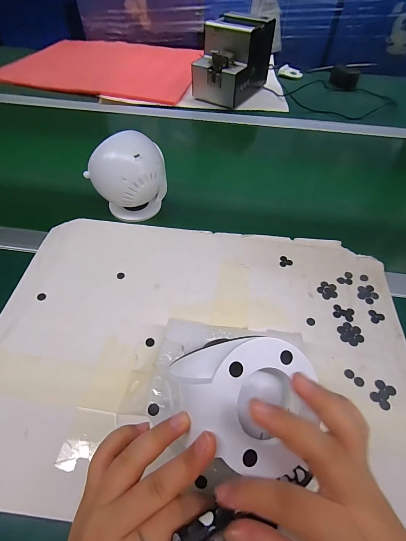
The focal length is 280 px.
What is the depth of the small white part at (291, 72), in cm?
84.8
